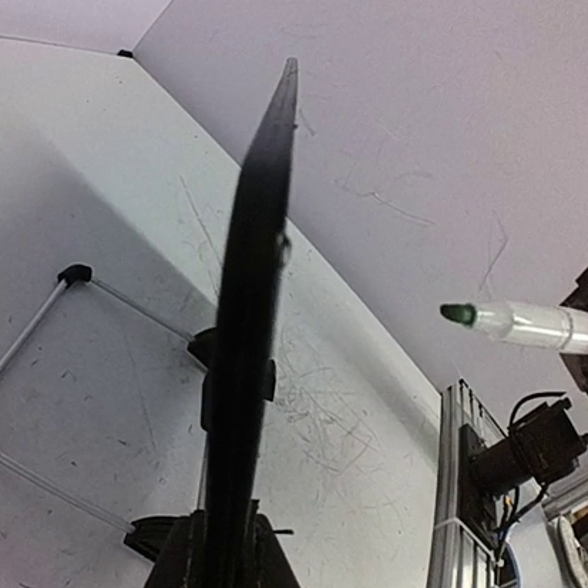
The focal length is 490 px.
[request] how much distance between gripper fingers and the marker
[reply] 81 millimetres
